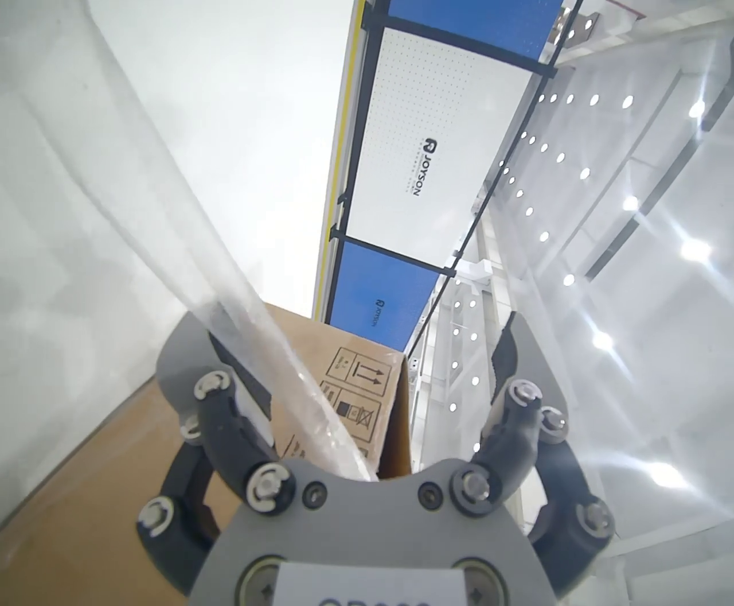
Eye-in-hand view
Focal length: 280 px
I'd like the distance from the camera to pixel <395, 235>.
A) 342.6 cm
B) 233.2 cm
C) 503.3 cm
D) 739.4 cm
B
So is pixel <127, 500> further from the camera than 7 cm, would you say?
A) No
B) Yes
B
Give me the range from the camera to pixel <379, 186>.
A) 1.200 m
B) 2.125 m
B
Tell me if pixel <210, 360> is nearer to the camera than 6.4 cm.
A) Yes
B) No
B
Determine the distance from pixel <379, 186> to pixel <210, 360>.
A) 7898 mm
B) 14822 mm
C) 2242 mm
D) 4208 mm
C
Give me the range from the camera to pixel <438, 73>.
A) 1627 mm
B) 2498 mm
A
